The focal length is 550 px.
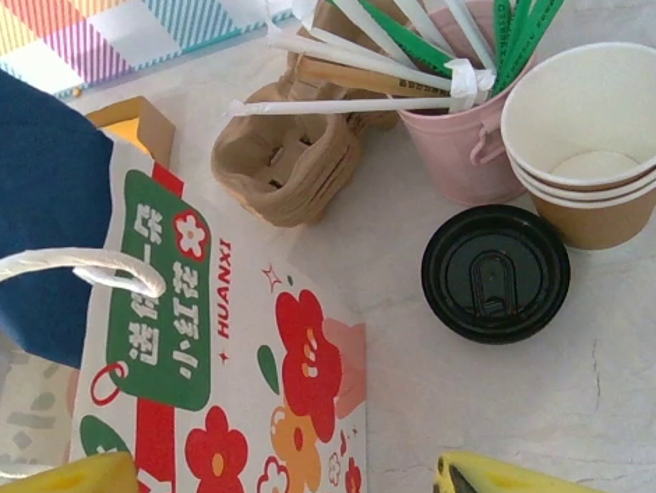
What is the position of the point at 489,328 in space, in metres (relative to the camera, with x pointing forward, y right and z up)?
(0.360, 0.103, -0.053)

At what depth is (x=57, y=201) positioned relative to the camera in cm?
19.0

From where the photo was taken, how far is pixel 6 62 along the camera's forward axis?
0.758m

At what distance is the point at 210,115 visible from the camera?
0.622 m

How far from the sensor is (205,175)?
1.907 ft

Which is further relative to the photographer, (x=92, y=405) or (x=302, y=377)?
(x=302, y=377)

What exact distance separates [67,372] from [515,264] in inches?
11.33

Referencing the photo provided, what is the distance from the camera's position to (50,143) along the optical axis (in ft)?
0.633

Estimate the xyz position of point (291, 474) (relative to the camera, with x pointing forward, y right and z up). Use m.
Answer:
(0.269, -0.018, -0.114)

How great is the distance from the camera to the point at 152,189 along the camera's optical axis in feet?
0.763

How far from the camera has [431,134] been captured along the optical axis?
367 mm

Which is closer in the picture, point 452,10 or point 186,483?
point 186,483

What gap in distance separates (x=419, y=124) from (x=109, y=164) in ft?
0.701

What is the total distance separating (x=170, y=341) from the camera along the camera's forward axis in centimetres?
21.2

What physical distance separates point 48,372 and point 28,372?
11 mm

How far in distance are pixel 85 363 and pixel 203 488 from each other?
72mm

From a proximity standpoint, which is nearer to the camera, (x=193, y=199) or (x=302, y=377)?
(x=193, y=199)

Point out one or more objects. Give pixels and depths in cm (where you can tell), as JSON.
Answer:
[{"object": "cardboard cup carrier", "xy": [289, 166]}, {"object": "loose black lid", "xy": [494, 273], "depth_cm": 37.9}]
